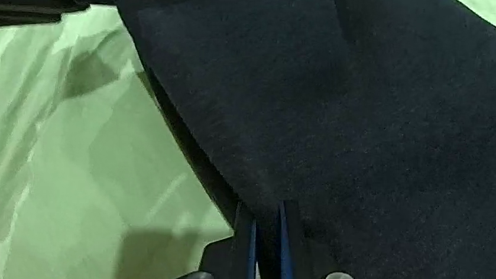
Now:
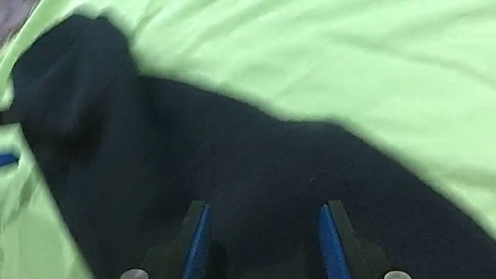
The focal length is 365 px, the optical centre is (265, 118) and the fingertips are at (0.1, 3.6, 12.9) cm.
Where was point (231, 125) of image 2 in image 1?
[424, 10]
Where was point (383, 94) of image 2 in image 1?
out of view
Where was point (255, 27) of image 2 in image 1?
out of view
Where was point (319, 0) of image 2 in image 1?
out of view
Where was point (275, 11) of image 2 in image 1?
out of view
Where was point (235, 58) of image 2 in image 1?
out of view
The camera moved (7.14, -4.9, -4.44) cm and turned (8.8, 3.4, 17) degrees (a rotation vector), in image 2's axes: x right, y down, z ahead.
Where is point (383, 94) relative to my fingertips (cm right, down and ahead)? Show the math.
Same point in image 1: out of view, so can't triangulate
Estimated depth ≈ 21.3 cm
Right of the camera ≈ 7.1 cm
Down from the camera ≈ -1.5 cm
Offset = (right, down, depth) − fingertips = (7.1, -1.5, 21.3) − (0.1, 3.6, 12.9) = (7.0, -5.1, 8.4) cm
Is that point where the fingertips would close? no
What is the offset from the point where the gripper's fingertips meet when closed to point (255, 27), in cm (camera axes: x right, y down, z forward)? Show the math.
Same point in image 1: out of view, so can't triangulate
Estimated depth ≈ 27.0 cm
Right of the camera ≈ -0.8 cm
Down from the camera ≈ -6.9 cm
Offset = (right, down, depth) − fingertips = (-0.8, -6.9, 27.0) − (0.1, 3.6, 12.9) = (-0.9, -10.5, 14.1) cm
Is that point where the fingertips would close? no
